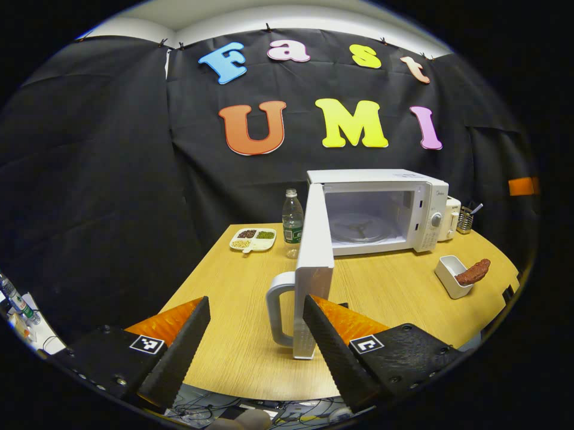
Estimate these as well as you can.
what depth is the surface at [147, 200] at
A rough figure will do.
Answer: 68 centimeters.
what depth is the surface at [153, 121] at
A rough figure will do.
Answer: 64 centimeters.
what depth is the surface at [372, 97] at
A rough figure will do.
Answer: 78 centimeters.
